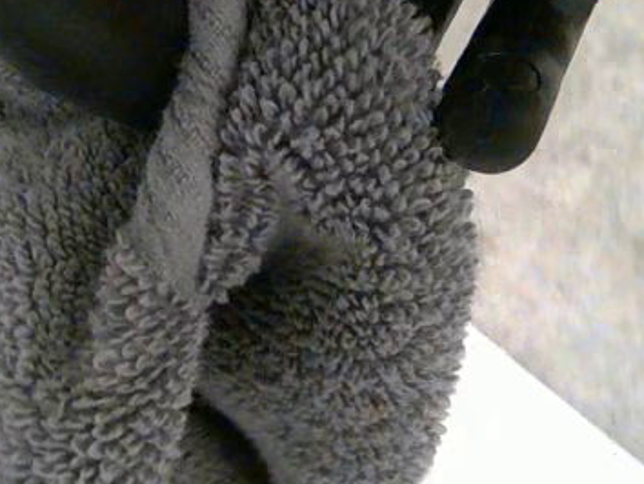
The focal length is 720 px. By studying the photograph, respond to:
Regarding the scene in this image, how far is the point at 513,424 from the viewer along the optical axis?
0.628 metres

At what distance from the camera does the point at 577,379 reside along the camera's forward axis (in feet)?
2.276

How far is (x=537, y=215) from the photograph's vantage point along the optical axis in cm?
68.3

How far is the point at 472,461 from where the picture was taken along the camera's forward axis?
564 millimetres

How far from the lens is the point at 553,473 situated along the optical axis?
0.603 metres

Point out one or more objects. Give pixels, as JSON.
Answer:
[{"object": "towel", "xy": [286, 290]}]

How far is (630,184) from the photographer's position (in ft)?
2.112

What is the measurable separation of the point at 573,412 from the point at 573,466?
0.079 meters

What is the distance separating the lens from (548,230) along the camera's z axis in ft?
2.236

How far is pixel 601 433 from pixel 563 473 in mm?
98

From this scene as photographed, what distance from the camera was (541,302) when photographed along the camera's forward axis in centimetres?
69.6

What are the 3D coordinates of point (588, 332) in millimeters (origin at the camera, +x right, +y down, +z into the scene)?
(240, 80, 682)

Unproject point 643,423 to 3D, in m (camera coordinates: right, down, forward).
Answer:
(0.283, 0.159, 0.676)
